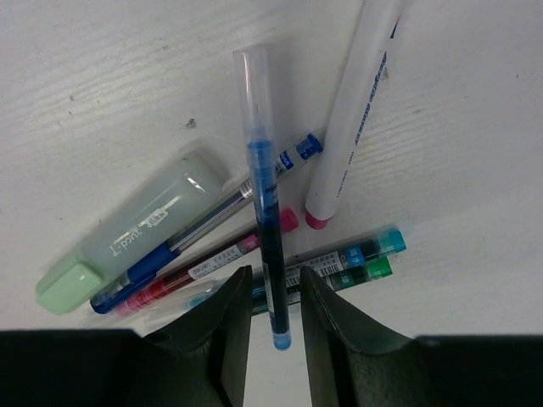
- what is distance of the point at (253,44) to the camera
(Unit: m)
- ~0.118 meters
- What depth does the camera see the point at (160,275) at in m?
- ~0.171 meters
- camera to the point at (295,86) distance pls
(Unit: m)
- ~0.124 meters
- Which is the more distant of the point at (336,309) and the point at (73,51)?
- the point at (73,51)
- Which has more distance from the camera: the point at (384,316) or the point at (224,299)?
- the point at (384,316)
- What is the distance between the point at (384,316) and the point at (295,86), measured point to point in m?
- ~0.129 meters
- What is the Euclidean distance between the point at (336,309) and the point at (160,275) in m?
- ~0.109 meters
